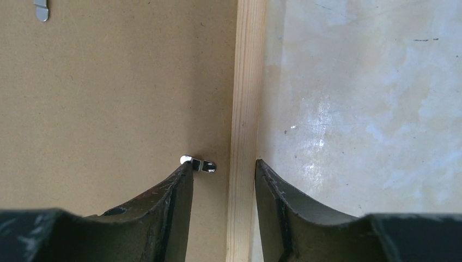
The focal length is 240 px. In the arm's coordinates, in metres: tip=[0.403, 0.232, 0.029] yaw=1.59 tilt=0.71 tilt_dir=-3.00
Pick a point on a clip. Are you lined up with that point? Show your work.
Clip: pixel (199, 164)
Going straight down, the gripper lands at: (226, 162)
Offset right in the picture ≈ -0.017 m
Offset up in the picture ≈ -0.002 m
Picture right, in the arm's axes = (cos(yaw), sin(yaw)) = (cos(1.59), sin(1.59)) = (-0.019, 1.000)
Picture up, in the arm's axes = (-sin(yaw), cos(yaw)) = (-1.000, -0.019)
Move = offset right × picture right + offset up × picture up = -0.017 × (-0.019, 1.000) + (-0.002) × (-1.000, -0.019) = (0.002, -0.017) m
Target = tip + move = (0.403, 0.232) + (0.002, -0.017) = (0.405, 0.215) m
Distance to move = √(0.002² + (-0.017)²) = 0.017 m
Lined up (within 0.02 m)? 0.017 < 0.02, so yes
